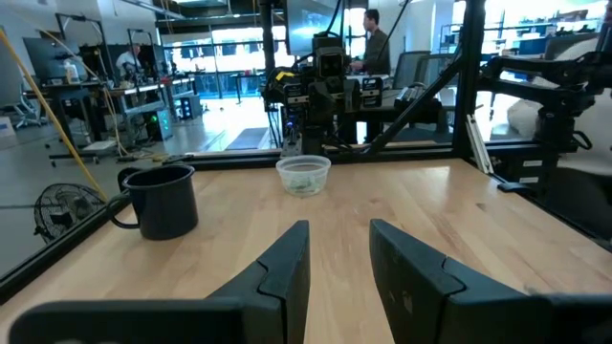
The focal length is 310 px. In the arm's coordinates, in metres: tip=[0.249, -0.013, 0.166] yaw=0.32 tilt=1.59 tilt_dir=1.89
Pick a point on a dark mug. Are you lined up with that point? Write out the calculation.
Dark mug: at (160, 187)
Where the gripper would land if lowered straight down: below the picture
Gap right in the picture ~ -0.226 m
Gap up in the picture ~ 0.308 m
Picture right, in the arm's axes = (cos(yaw), sin(yaw)) = (cos(0.32), sin(0.32)) = (0.949, 0.315)
Picture up, in the arm's axes = (-sin(yaw), cos(yaw)) = (-0.315, 0.949)
Move = gap right * picture right + gap up * picture up = -0.226 * (0.949, 0.315) + 0.308 * (-0.315, 0.949) = (-0.311, 0.221) m
Goal = tip + move = (0.249, -0.013) + (-0.311, 0.221) = (-0.062, 0.208) m
Distance to move = sqrt((-0.311)**2 + 0.221**2) = 0.382 m
Lined up (within 0.02 m)? 0.382 >= 0.02, so no
